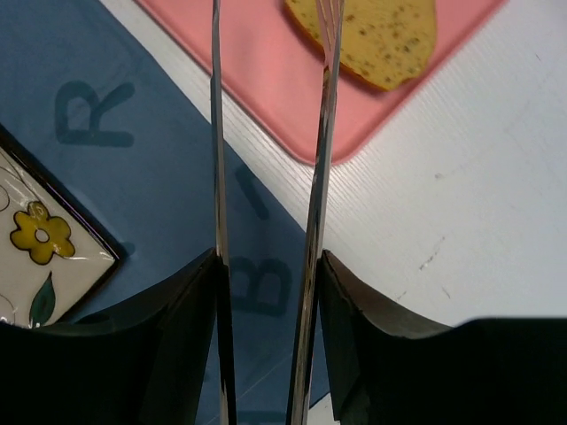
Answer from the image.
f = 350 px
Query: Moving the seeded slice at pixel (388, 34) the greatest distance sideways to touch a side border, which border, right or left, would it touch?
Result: left
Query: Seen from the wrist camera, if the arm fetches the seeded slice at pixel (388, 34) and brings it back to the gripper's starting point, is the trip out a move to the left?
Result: no
